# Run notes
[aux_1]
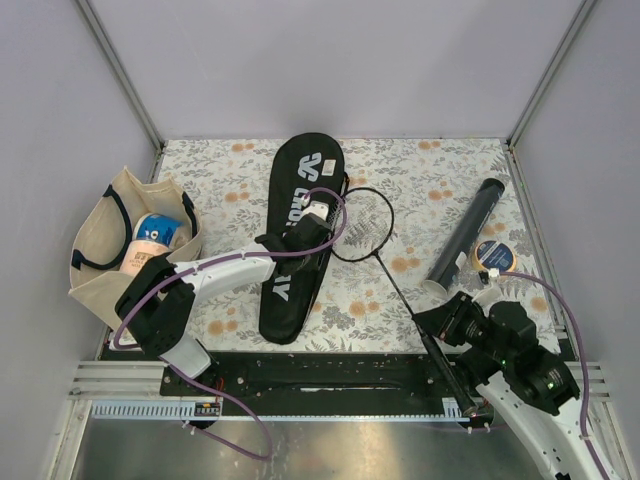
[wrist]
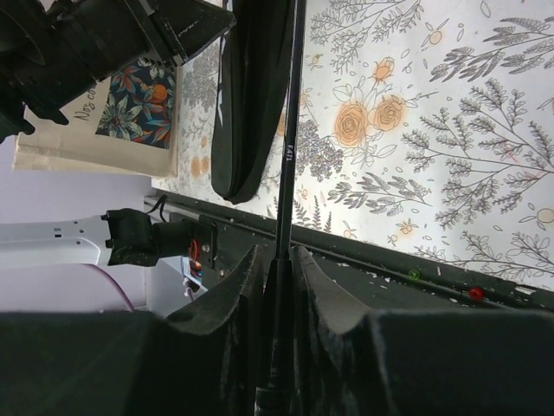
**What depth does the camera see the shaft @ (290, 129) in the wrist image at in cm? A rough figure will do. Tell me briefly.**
About 15 centimetres.

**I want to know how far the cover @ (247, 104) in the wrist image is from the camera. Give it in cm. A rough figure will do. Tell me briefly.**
43 centimetres.

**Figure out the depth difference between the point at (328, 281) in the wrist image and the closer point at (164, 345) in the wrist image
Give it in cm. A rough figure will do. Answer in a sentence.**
My estimate is 7 centimetres.

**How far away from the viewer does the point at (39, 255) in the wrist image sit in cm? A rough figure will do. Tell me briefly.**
45 centimetres or so.

